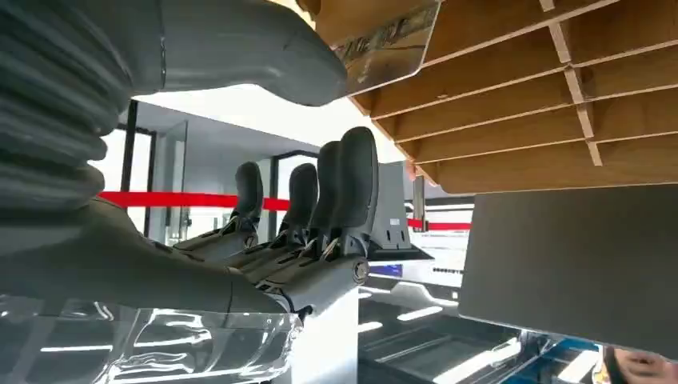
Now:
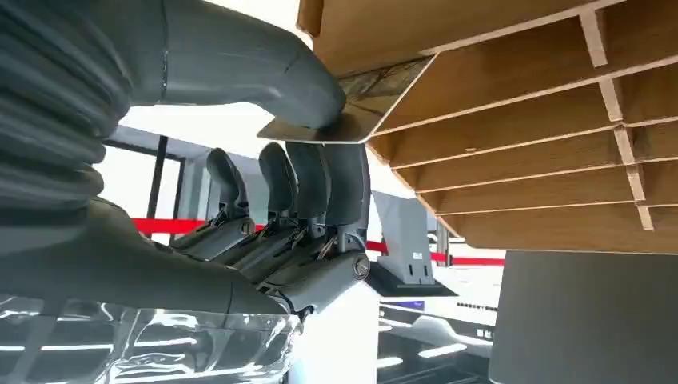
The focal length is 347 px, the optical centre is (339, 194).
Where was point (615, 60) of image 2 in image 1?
[561, 4]
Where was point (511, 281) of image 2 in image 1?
[479, 226]
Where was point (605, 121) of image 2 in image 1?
[557, 62]
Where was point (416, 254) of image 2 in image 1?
[394, 220]
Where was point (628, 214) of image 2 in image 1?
[580, 151]
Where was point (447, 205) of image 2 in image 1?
[424, 153]
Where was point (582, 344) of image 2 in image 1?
[539, 276]
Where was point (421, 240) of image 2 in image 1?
[399, 208]
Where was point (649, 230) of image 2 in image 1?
[599, 166]
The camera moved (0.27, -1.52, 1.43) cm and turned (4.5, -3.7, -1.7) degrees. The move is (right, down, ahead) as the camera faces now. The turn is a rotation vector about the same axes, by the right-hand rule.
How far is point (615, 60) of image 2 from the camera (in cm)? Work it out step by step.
In image 1: (561, 4)
Lens distortion: small
Without the rotation = (561, 4) rotated by (-4.5, 3.7, 1.7) degrees = (590, 37)
Disparity in x = 590 - 615 = -25 px
Pixels from centre = 590 - 339 = 251 px
Depth = (focal length · move right - pixels from centre · move ahead) / disparity = (347 · 0.27 - 251 · 1.43) / (-25) = (93.69 - 358.93) / (-25) = -265.24 / (-25) = 10.6 cm
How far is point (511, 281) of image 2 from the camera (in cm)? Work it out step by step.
In image 1: (479, 226)
Lens distortion: small
Without the rotation = (479, 226) rotated by (-4.5, 3.7, 1.7) degrees = (506, 260)
Disparity in y = 260 - 281 = -21 px
Pixels from centre = 260 - 194 = 66 px
Depth = (focal length · move down - pixels from centre · move ahead) / disparity = (347 · (-1.52) - 66 · 1.43) / (-21) = (-527.44 - 94.38) / (-21) = -621.82 / (-21) = 29.6 cm
